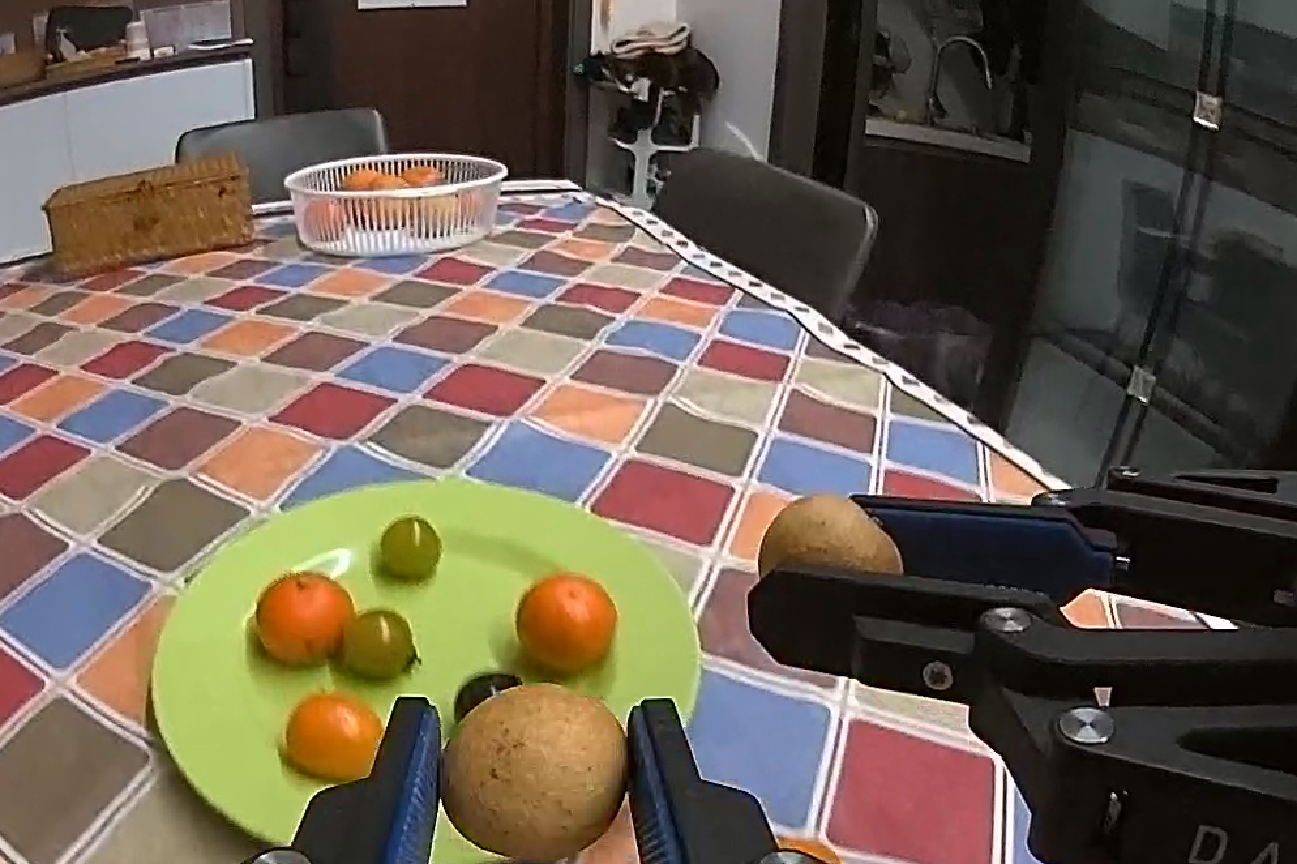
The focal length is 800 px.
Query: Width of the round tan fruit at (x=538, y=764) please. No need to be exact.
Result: around 3 cm
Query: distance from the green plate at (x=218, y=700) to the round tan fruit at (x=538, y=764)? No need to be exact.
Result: around 22 cm
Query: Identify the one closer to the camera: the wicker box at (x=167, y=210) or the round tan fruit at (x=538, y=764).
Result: the round tan fruit
